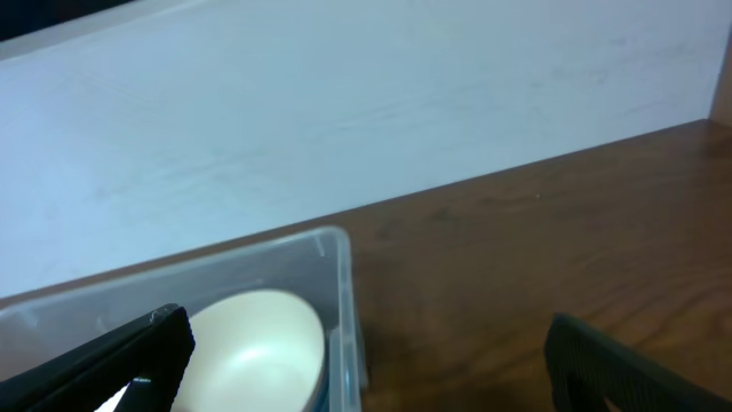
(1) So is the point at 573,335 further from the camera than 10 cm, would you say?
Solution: Nope
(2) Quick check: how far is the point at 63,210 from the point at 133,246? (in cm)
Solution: 11.5 cm
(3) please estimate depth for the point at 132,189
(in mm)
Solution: 573 mm
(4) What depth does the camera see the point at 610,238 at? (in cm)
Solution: 43.6 cm
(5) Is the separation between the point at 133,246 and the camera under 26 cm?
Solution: Nope
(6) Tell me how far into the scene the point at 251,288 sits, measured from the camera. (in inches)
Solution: 14.7 in
